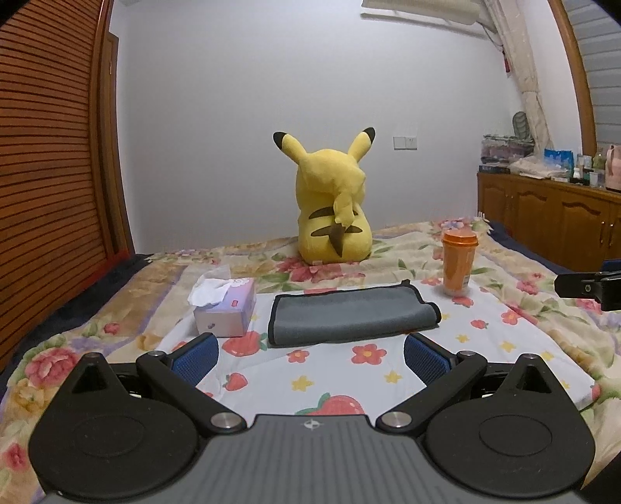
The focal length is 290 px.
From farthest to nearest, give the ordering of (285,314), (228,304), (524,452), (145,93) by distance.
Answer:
(145,93)
(285,314)
(228,304)
(524,452)

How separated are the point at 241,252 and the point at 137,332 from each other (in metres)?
0.59

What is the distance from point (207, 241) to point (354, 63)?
154.7 centimetres

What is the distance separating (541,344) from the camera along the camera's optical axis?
1.173 ft

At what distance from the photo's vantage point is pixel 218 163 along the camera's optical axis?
5.525ft

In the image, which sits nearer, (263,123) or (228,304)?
(228,304)

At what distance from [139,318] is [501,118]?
2.49 metres

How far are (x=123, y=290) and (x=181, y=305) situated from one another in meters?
0.22

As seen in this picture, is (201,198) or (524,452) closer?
(524,452)

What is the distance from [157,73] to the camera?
1416 millimetres

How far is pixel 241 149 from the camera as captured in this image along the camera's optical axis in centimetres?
167.0

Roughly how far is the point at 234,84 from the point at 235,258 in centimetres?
126.4

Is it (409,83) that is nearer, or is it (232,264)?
(232,264)

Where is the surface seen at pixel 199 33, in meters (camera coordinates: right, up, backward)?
(-0.769, 1.590, -1.350)

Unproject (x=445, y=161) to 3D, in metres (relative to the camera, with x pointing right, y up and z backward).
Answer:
(0.925, 0.745, -1.773)

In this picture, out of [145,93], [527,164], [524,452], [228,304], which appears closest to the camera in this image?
[524,452]

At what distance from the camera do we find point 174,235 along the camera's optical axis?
1810 millimetres

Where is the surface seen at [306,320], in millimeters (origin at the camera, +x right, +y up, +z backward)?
(-12, -91, -500)

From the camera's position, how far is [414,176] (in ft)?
5.92

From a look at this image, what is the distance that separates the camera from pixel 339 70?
154.1 cm

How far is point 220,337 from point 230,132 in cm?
154.0

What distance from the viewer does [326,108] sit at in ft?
5.33

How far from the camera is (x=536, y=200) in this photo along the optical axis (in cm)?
123.7
